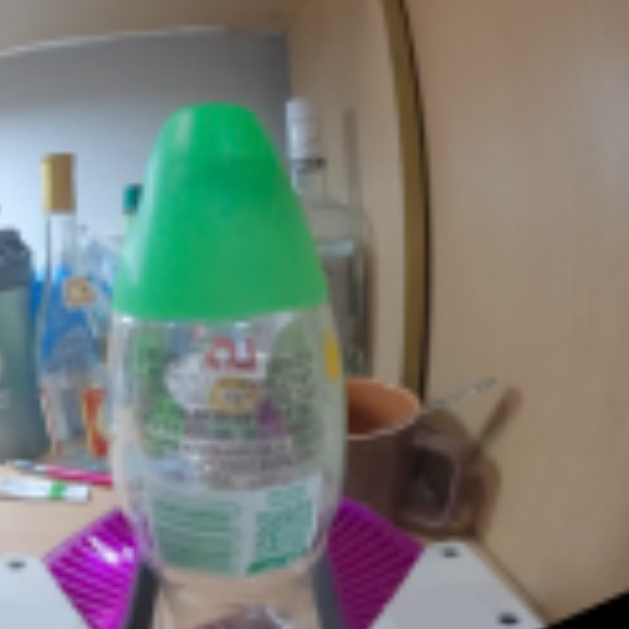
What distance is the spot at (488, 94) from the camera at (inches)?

9.1 inches from the camera.

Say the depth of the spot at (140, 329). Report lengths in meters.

0.088 meters.

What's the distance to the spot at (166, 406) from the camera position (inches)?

Roughly 3.4 inches from the viewpoint.

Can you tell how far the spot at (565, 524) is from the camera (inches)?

Maybe 7.8 inches.

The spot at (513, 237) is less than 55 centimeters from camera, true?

Yep

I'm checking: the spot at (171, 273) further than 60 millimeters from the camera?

Yep

